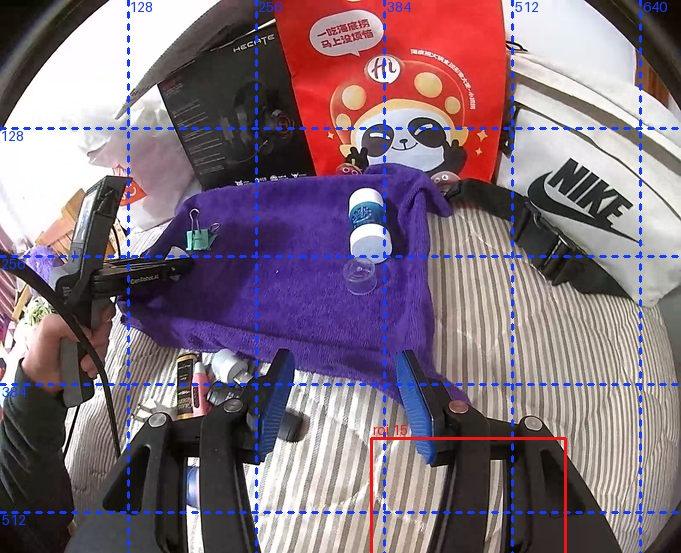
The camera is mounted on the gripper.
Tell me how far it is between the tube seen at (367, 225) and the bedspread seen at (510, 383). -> around 16.9 cm
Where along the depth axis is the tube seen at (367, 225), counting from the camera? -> around 21.5 cm
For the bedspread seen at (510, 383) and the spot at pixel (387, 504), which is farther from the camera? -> the bedspread seen at (510, 383)
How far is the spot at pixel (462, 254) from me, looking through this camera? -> around 23.1 cm
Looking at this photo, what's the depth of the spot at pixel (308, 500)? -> around 12.9 cm
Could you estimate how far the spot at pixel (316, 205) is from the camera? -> around 29.4 cm
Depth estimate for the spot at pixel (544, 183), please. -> around 19.9 cm
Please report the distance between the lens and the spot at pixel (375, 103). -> around 22.1 cm
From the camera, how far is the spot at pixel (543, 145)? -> around 17.8 cm
